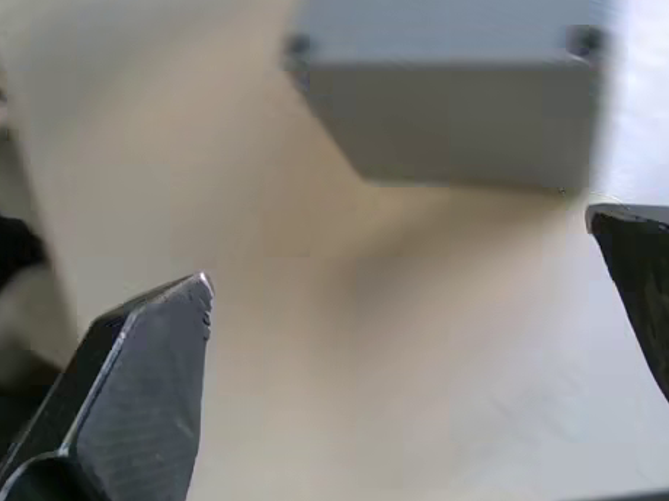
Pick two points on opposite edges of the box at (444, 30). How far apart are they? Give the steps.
Physical size ~ 7.5 cm
Endpoints: (292, 21), (607, 40)
Apparent size = sqrt((607 - 292)**2 + (40 - 21)**2) = 316 px
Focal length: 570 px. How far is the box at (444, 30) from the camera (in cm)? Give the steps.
Depth = focal length * physical size / apparent size = 570 * 7.5 / 316 = 13.5 cm
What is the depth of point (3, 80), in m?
0.286
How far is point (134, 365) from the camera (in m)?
0.076
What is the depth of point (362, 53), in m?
0.136
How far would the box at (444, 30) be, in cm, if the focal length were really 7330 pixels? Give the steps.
Depth = focal length * physical size / apparent size = 7330 * 7.5 / 316 = 174.0 cm
